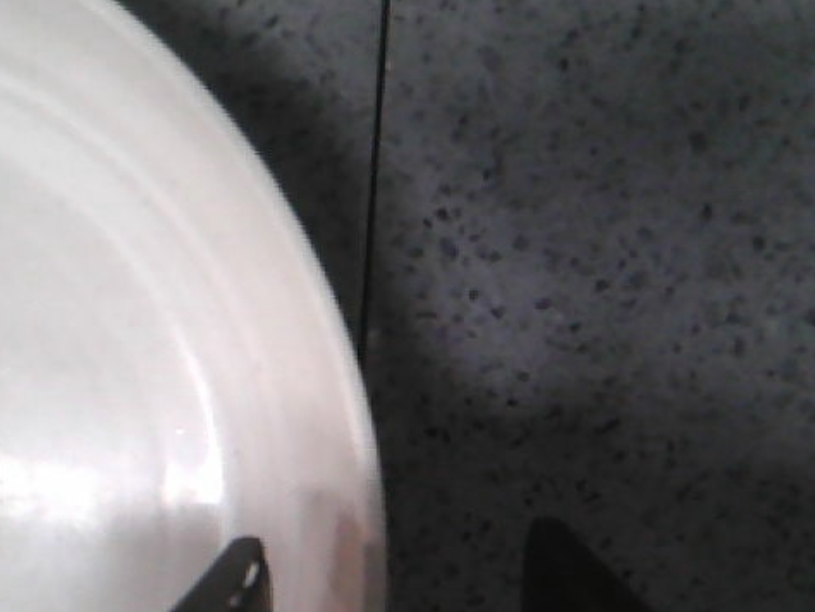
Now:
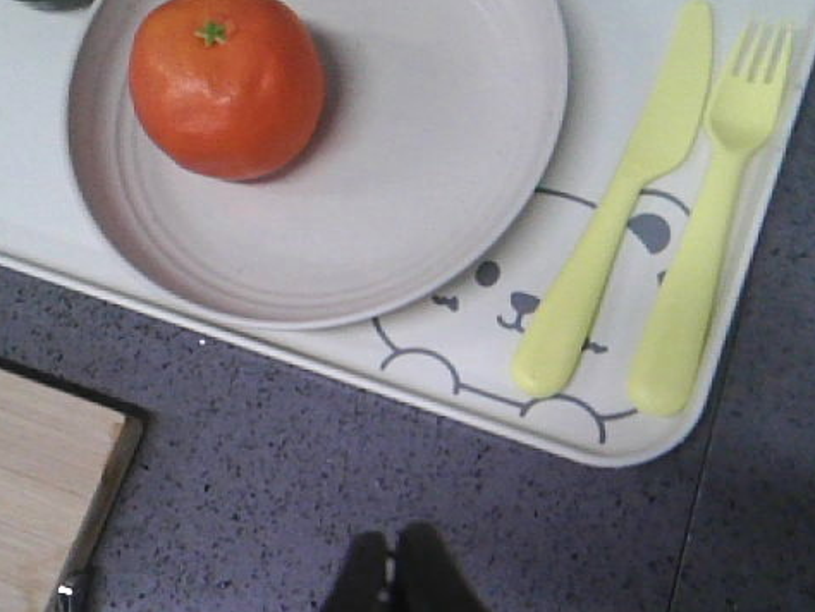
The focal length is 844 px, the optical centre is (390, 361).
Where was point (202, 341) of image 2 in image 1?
out of view
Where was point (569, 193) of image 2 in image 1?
out of view
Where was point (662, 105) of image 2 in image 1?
out of view
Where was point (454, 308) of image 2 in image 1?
out of view
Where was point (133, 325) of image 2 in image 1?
out of view
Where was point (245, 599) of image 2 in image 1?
out of view
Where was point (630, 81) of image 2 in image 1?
out of view
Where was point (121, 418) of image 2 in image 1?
out of view
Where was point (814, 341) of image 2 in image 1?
out of view
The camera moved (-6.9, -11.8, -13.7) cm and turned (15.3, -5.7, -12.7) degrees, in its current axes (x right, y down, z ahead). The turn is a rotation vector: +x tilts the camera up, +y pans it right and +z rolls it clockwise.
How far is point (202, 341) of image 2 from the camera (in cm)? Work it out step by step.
Match in image 1: out of view, so can't triangulate
Estimated depth ≈ 33.9 cm
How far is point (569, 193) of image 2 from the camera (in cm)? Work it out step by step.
Match in image 1: out of view, so can't triangulate
Estimated depth ≈ 32.9 cm
